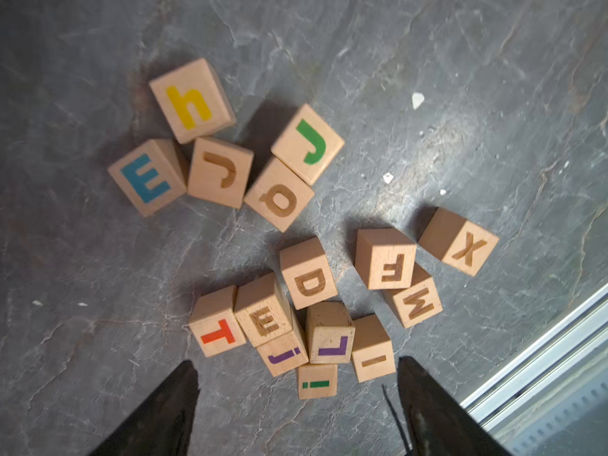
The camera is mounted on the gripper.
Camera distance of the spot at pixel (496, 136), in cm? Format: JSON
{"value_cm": 18.1}

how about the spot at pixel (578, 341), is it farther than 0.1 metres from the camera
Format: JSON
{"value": true}

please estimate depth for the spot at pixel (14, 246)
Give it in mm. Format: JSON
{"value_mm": 161}

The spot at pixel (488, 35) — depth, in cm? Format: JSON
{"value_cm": 16.0}

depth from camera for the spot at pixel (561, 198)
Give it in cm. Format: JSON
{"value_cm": 20.2}

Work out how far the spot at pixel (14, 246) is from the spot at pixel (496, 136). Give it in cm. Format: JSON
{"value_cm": 33.0}

